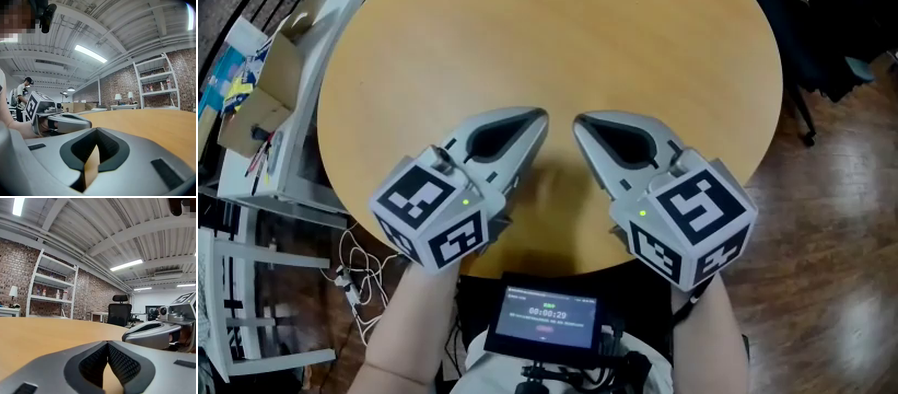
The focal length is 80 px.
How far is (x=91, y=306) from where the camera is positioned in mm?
3226

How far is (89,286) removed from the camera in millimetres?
3202

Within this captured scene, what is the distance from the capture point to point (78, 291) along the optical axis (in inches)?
109.13

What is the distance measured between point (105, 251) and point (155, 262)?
2023 mm

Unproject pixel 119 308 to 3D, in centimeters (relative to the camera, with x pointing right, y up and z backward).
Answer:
(43.1, -25.7, -147.1)

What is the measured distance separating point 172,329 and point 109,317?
1.542m

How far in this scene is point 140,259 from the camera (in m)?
2.009

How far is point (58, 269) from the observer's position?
193.8 centimetres

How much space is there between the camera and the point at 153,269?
3.202 meters

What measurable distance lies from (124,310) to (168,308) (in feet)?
4.401

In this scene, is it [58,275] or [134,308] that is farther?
[134,308]

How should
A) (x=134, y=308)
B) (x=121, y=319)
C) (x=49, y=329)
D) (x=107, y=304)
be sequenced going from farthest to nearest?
(x=134, y=308)
(x=107, y=304)
(x=121, y=319)
(x=49, y=329)

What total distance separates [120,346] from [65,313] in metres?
2.510

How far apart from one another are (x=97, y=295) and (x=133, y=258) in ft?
7.330

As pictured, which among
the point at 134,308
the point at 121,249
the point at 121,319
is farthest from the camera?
the point at 134,308

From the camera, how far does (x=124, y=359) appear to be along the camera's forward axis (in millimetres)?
64

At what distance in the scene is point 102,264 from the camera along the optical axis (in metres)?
3.451

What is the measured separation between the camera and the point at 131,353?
0.061 metres

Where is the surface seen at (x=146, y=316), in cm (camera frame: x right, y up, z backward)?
(316.1, -132.2, -431.3)

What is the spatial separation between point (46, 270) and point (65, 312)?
1386mm

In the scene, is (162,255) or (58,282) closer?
(58,282)

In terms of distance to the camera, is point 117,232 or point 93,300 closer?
point 117,232

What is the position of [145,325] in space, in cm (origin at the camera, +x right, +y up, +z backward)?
(9.6, -6.0, -13.1)
